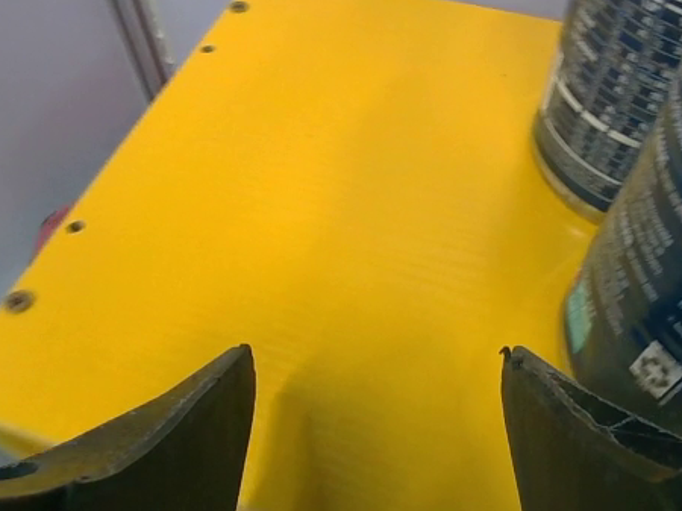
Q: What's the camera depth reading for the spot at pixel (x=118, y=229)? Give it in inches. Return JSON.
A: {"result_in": 8.1}
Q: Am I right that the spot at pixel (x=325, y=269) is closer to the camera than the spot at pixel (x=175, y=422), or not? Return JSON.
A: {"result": false}
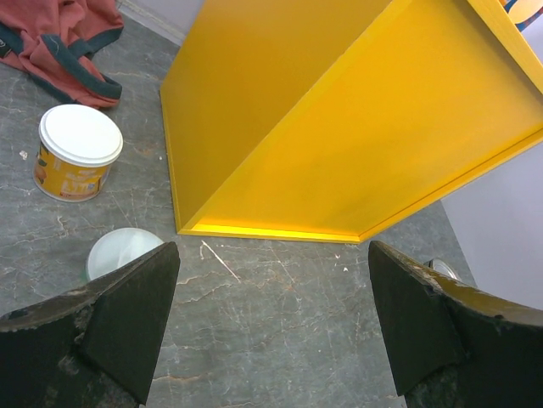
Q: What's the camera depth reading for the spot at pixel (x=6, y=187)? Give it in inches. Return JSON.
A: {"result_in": 11.9}
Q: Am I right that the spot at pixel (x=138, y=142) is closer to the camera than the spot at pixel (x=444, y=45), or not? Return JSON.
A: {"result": false}
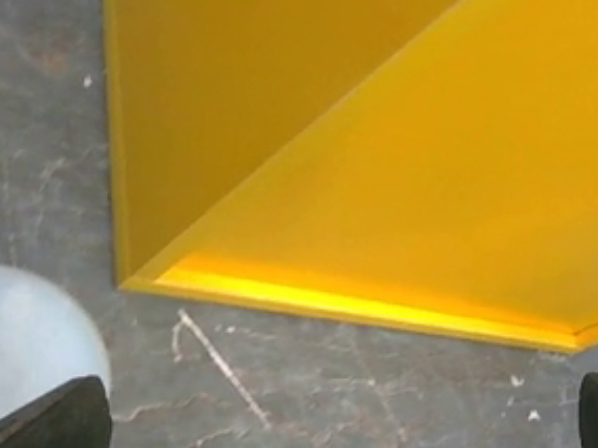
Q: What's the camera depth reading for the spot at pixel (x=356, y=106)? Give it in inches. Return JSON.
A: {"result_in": 10.4}
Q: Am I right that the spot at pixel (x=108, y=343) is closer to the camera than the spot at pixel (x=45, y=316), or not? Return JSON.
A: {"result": false}
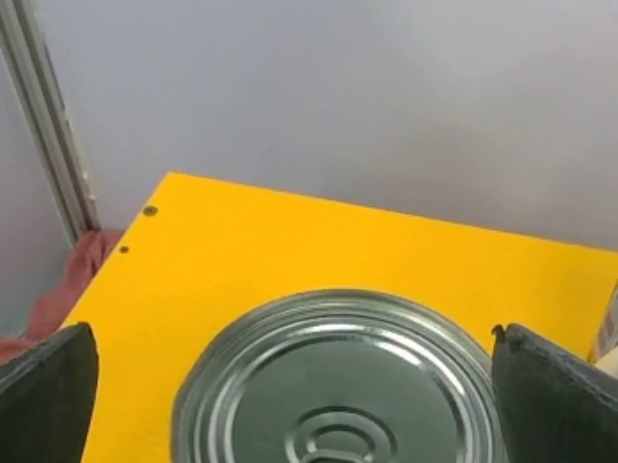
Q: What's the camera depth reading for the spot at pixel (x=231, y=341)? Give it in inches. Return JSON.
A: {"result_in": 7.4}
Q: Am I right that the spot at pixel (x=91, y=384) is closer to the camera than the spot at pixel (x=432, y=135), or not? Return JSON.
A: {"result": true}
